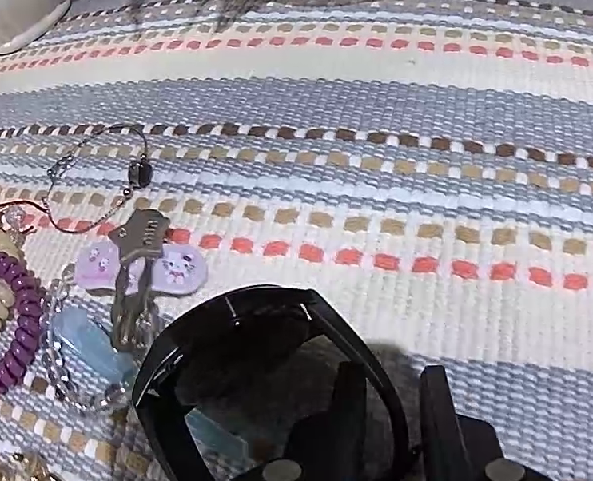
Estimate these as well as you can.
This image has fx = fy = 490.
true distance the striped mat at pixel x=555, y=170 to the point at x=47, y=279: 211mm
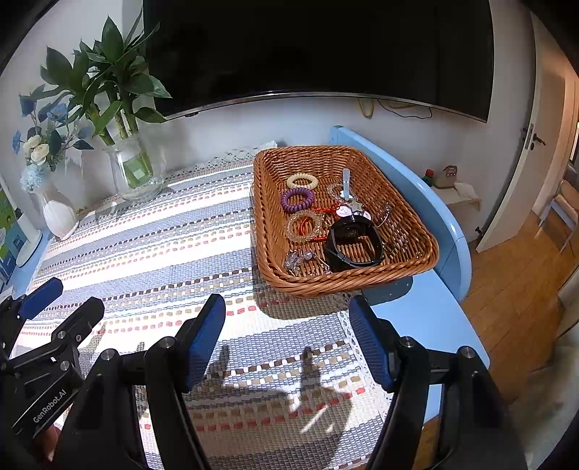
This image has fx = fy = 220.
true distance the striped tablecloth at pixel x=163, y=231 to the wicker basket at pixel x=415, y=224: 389mm
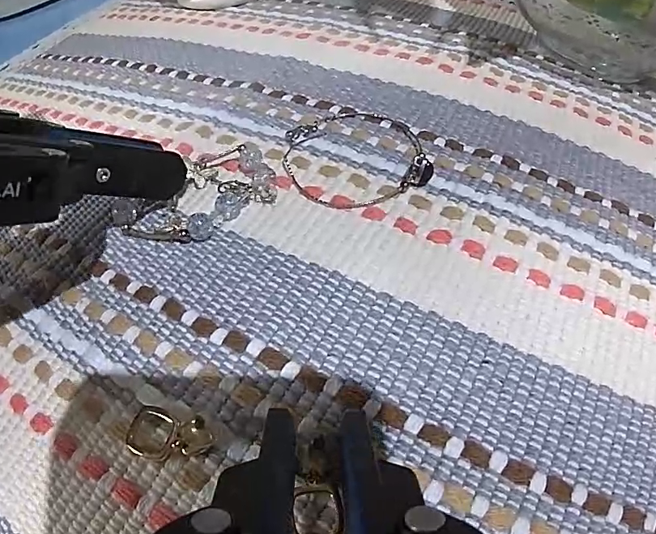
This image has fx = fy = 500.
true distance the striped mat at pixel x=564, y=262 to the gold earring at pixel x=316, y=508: 120mm
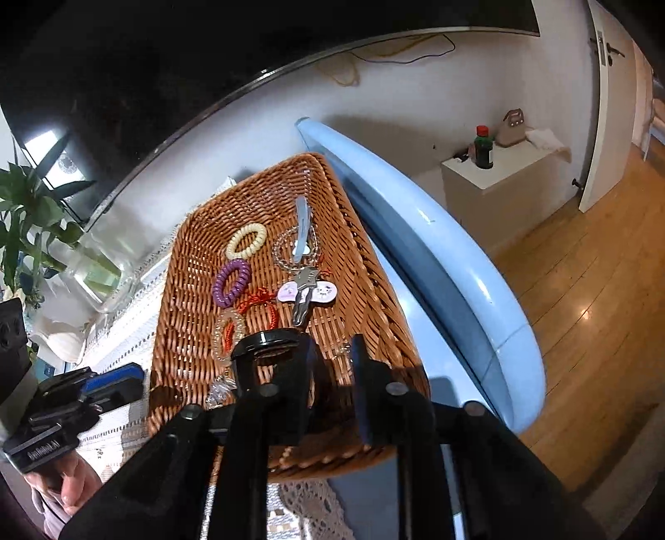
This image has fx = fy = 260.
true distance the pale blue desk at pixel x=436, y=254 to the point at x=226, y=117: 392mm
